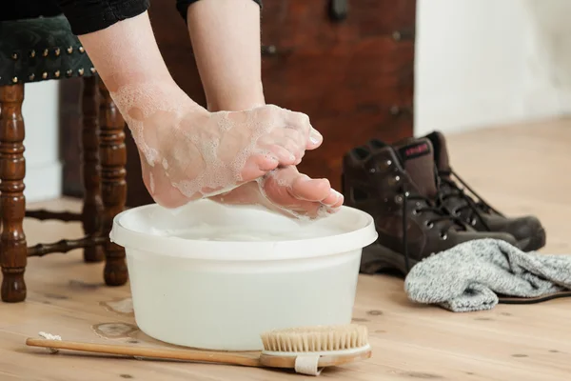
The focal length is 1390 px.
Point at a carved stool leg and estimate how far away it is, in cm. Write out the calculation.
Position in the image: (112, 182)
Edges: (101, 81), (116, 285)
Span in pixels = √((116 − 101)² + (285 − 81)²) = 205 px
Actual span ≈ 31.8 cm
Distance = focal length × actual span / span in pixels = 1390 × 31.8 / 205 = 215.6 cm
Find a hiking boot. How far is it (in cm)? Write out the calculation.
Position in the image: (403, 206)
Edges: (359, 147), (435, 251)
Span in pixels = √((435 − 359)² + (251 − 147)²) = 129 px
Actual span ≈ 20.9 cm
Distance = focal length × actual span / span in pixels = 1390 × 20.9 / 129 = 225.2 cm
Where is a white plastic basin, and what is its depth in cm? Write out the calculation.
Position in the image: (238, 270)
Edges: (129, 274), (358, 269)
Span in pixels = √((358 − 129)² + (274 − 269)²) = 229 px
Actual span ≈ 29.3 cm
Distance = focal length × actual span / span in pixels = 1390 × 29.3 / 229 = 177.8 cm
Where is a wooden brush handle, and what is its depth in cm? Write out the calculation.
Position in the image: (147, 351)
Edges: (26, 342), (258, 361)
Span in pixels = √((258 − 26)² + (361 − 342)²) = 233 px
Actual span ≈ 29.1 cm
Distance = focal length × actual span / span in pixels = 1390 × 29.1 / 233 = 173.6 cm
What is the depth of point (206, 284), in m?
1.744
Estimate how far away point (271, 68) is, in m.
2.707
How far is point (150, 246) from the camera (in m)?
1.760
